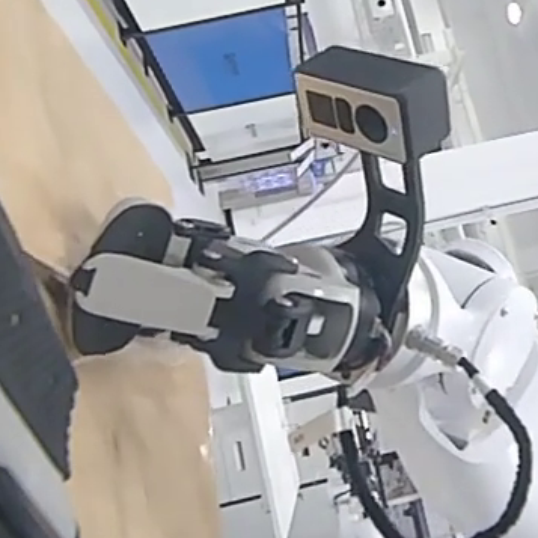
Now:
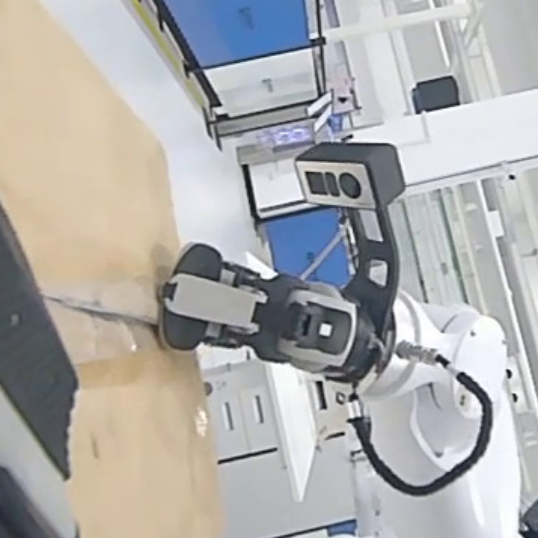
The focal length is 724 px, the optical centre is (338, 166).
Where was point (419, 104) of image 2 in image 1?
hidden
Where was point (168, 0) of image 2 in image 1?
[153, 46]
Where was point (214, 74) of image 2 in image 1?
[198, 119]
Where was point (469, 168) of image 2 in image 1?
[451, 212]
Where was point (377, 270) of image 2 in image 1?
moved
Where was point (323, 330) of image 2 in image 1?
moved
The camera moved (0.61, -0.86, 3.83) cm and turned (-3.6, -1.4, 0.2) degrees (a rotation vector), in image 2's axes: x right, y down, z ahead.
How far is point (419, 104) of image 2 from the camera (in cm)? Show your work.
Same point in image 1: hidden, so can't triangulate
Depth ≈ 813.1 cm
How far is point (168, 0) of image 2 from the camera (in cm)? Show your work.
Same point in image 1: (153, 46)
Lens distortion: small
Corrected for the turn = (153, 46) rotated by (3.6, 1.4, -0.2) degrees = (169, 0)
Disparity in x = 169 − 168 = 1 px, too small to triangulate
Depth ≈ 467.8 cm
